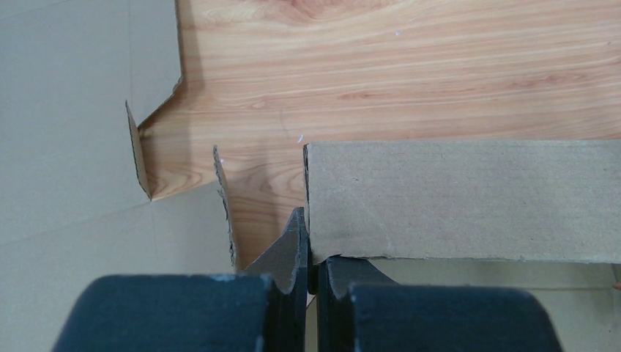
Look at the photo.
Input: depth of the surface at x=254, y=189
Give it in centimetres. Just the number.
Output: 24.0
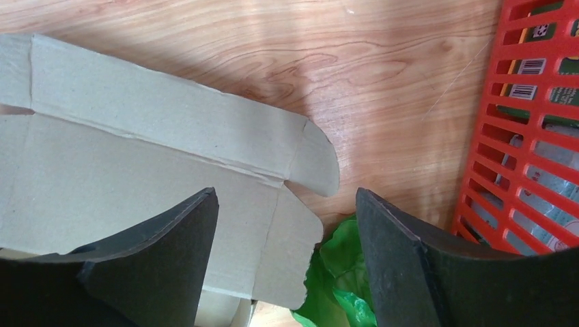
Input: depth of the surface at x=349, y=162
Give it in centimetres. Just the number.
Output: 23.8
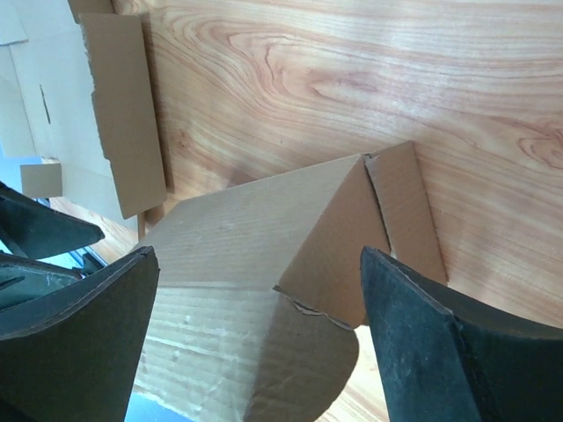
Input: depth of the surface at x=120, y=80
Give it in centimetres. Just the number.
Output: 32.2
